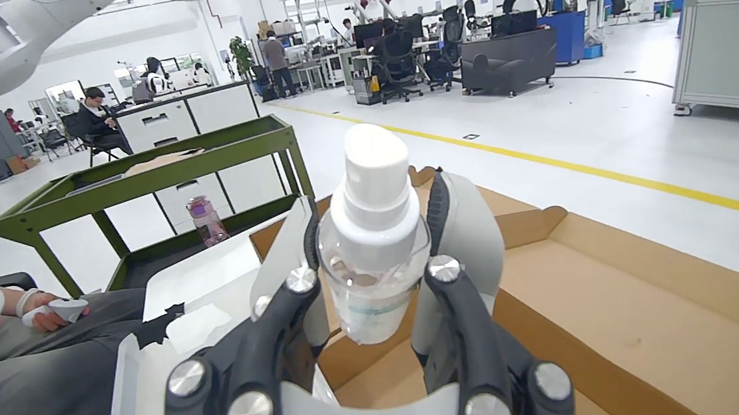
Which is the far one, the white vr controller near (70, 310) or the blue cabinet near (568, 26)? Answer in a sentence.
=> It would be the blue cabinet.
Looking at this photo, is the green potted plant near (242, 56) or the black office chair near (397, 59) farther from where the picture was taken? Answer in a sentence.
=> That would be the green potted plant.
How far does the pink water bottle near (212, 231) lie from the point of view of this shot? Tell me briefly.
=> About 996 mm.
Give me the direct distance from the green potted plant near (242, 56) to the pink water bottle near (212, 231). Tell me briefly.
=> Straight line: 6573 mm.
